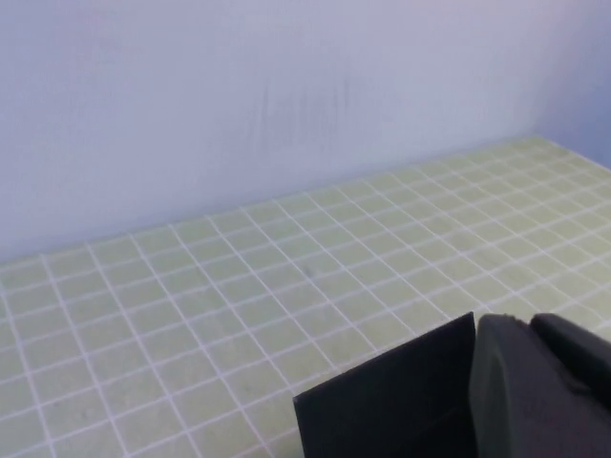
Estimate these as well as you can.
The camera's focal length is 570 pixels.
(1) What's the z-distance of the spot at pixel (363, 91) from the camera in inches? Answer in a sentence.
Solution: The spot at pixel (363, 91) sits about 29.4 in away.
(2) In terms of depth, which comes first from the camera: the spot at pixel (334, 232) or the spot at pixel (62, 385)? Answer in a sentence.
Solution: That would be the spot at pixel (62, 385).
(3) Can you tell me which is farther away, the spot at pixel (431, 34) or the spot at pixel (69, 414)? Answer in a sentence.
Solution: The spot at pixel (431, 34) is further away.
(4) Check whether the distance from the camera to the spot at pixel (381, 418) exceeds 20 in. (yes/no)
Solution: No.
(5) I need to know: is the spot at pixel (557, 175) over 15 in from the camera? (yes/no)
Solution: Yes.
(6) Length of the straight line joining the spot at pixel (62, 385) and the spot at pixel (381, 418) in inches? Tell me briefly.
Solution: About 10.9 in apart.
